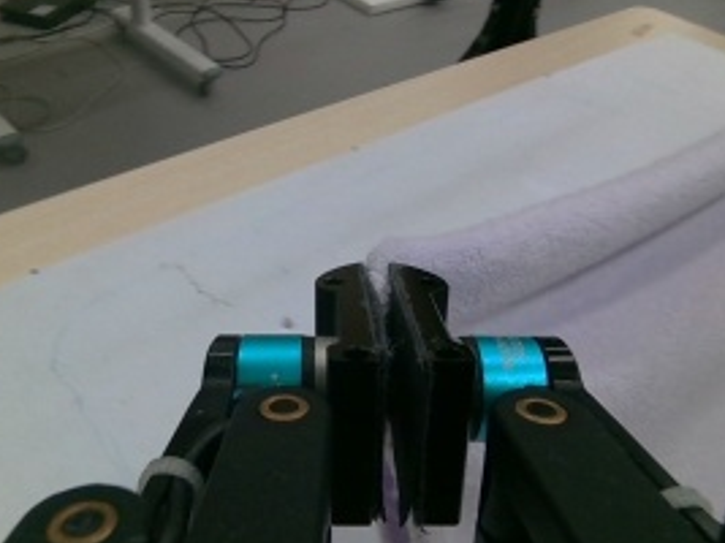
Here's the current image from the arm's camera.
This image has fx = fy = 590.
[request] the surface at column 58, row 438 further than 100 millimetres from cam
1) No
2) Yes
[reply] 2)
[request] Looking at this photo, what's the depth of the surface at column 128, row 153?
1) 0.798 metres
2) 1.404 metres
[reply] 2)
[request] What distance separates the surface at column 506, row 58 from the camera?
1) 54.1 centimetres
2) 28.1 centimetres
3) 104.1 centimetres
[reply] 1)
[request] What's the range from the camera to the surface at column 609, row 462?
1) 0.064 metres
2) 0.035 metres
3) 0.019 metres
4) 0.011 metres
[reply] 1)
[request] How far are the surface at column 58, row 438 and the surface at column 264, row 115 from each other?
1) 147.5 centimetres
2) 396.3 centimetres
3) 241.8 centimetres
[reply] 1)
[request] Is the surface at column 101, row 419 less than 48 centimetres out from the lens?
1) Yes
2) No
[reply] 1)
